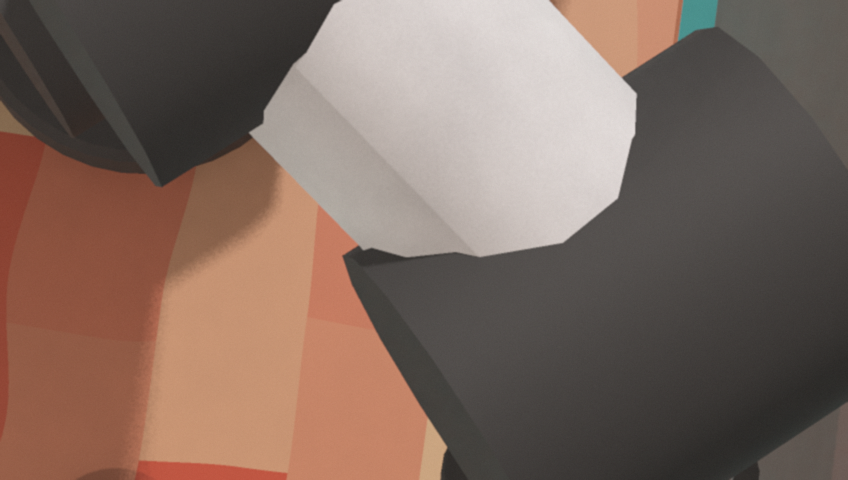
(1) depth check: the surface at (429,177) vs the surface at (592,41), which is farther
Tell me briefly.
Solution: The surface at (592,41) is further away.
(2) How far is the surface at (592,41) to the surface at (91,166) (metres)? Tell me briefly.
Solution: It's about 0.21 metres.
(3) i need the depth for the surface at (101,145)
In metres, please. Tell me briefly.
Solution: Depth: 1.20 metres.
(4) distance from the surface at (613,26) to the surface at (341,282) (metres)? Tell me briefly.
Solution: I'd say 0.15 metres.
